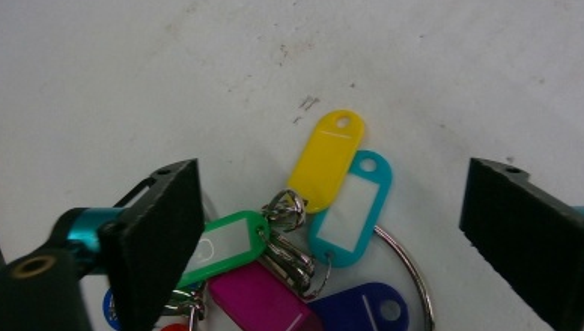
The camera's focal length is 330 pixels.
**Which one is farther, camera-wise: the spot at pixel (500, 185) or the spot at pixel (12, 202)?**
the spot at pixel (12, 202)

**Depth to the spot at pixel (450, 301), please.**
112 millimetres

**What's the camera depth reading for the spot at pixel (250, 250)?**
118 millimetres

**Say how far the spot at pixel (12, 202) is from the spot at pixel (250, 250).**
146 millimetres

**How far into the scene is the spot at pixel (330, 267), counting from the camera?**
124 millimetres

**i need the depth for the spot at pixel (529, 133)**
121 millimetres

**Report the depth value at the spot at pixel (365, 235).**
118 millimetres

**For the log: distance between the spot at pixel (365, 235) and the spot at pixel (529, 133)?**
74 millimetres

